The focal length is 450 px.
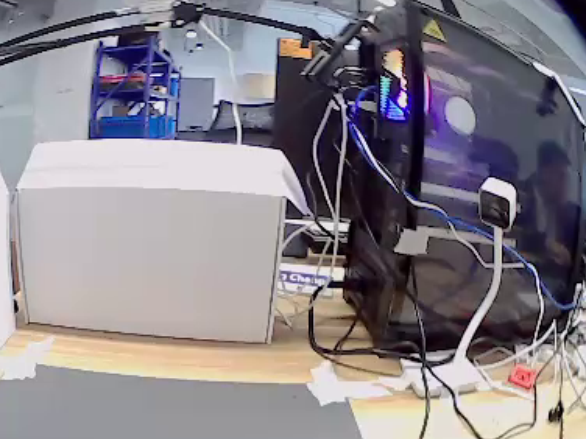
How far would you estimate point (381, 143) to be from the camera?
0.573 meters

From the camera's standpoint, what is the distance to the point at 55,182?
18.54 inches

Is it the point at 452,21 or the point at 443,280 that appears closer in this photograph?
the point at 452,21

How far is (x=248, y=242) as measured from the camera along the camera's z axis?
51.3 centimetres

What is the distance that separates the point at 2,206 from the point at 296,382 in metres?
0.417

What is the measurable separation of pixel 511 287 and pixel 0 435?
0.672 metres

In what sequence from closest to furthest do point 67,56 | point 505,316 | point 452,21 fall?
point 452,21, point 505,316, point 67,56

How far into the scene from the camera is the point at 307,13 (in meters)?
4.776

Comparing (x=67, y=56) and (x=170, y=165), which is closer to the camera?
(x=170, y=165)

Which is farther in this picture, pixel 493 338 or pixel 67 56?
pixel 67 56

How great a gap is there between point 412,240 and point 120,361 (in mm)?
370

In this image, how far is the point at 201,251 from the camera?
1.674 ft

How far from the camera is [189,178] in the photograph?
500 mm

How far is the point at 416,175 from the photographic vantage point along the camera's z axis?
49.2 centimetres

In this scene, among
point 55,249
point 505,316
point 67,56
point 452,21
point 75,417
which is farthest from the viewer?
point 67,56

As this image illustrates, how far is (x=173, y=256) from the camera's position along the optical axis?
0.508m

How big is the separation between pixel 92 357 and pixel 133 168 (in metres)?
0.231

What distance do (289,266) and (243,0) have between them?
4746 millimetres

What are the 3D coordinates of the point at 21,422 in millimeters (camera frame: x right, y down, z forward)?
(-255, 191, 313)

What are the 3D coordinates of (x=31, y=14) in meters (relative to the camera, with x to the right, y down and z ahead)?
(-2.566, -2.400, 3.247)

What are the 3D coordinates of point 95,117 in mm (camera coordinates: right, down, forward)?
(-1797, -1029, 3718)

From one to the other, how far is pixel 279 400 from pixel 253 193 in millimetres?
229

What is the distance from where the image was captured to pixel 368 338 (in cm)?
58.6
